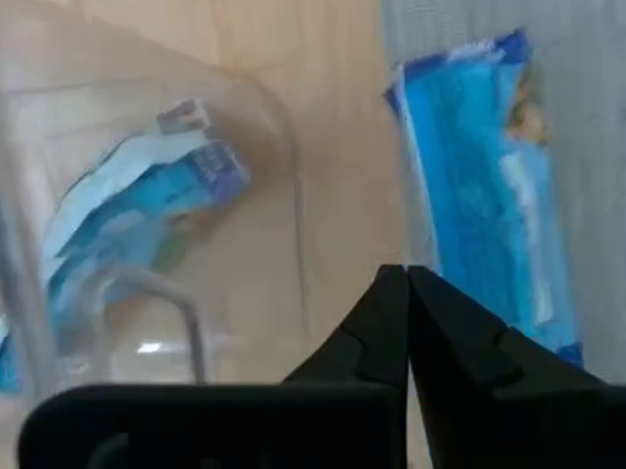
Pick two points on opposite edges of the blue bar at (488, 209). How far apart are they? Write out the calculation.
True span ≈ 3.3 cm
Opposite edges: (425, 221), (554, 197)
Span in pixels = √((554 - 425)² + (221 - 197)²) = 131 px
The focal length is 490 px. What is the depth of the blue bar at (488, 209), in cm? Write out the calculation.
Depth = focal length × true span / span in pixels = 490 × 3.3 / 131 = 12.3 cm
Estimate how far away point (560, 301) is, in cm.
12.8
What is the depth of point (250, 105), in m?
0.157
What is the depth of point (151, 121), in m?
0.167
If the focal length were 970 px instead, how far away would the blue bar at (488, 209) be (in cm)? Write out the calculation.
Depth = focal length × true span / span in pixels = 970 × 3.3 / 131 = 24.4 cm
